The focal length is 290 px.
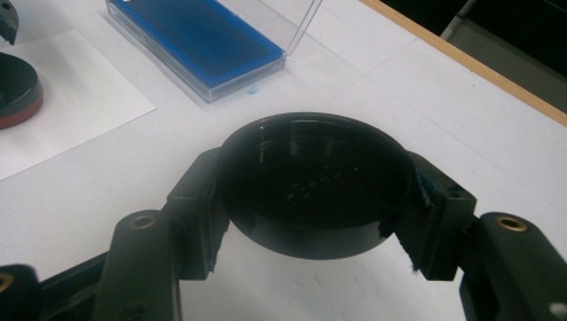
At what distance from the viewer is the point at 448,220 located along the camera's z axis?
7.3 centimetres

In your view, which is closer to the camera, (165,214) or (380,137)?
(165,214)

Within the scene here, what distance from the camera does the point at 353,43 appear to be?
0.329 metres

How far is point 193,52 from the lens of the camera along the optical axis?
22.5cm

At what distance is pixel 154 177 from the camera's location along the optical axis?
171mm

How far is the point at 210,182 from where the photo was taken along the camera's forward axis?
81 mm

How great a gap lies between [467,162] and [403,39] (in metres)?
0.195

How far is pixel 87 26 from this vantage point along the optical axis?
0.237 meters

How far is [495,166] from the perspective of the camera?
256mm

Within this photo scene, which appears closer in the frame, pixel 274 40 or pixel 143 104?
pixel 143 104

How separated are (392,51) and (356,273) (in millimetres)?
274

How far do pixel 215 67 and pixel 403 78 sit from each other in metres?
0.200

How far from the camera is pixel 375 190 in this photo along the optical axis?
10.4 cm

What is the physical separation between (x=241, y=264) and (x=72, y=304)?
10.0 centimetres

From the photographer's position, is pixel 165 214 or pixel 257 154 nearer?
pixel 165 214

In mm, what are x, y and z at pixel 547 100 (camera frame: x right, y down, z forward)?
(1192, -267, 1301)

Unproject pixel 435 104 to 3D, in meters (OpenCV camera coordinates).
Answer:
(0.154, -0.056, 0.293)

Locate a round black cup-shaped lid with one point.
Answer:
[314,201]
